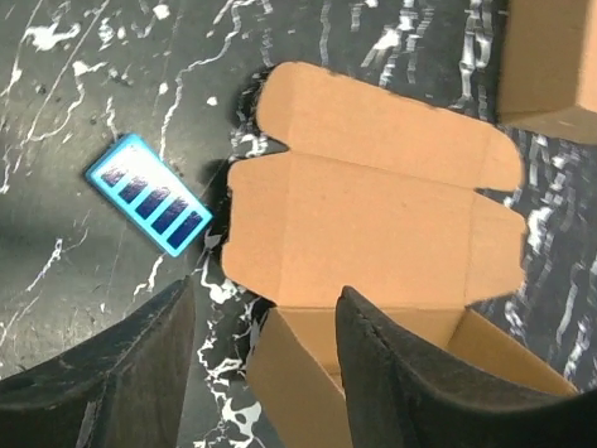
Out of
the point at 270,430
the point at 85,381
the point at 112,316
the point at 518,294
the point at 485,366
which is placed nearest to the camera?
the point at 85,381

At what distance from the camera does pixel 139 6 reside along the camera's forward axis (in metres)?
0.230

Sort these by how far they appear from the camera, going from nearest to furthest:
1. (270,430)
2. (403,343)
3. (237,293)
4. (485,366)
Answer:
(403,343), (237,293), (270,430), (485,366)

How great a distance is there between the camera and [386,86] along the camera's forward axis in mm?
325

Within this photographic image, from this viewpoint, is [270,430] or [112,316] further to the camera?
[270,430]

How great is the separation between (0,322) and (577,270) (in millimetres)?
495

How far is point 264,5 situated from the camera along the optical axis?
0.268 m

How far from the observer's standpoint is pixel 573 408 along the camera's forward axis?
39 mm

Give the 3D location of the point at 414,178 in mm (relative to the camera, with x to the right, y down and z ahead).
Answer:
(80, -31, 349)

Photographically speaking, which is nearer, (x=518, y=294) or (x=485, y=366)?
(x=485, y=366)

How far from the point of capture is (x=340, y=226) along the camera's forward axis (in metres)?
0.312

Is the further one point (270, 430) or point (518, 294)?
point (518, 294)

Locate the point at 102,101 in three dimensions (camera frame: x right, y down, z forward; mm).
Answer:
(-91, -57, 226)

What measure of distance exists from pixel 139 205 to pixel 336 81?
0.143 meters

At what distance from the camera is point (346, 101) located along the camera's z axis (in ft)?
1.007

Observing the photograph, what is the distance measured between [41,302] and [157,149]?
9.1 cm

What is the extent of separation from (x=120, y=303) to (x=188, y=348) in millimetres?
120

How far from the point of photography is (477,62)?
37.1cm

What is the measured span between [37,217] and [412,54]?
25.1cm

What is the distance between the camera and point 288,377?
25.7 cm

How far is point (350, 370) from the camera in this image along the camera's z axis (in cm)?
11.9

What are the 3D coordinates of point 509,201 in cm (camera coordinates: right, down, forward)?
(17.3, -1.8, 41.7)

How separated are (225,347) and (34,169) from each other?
0.139m
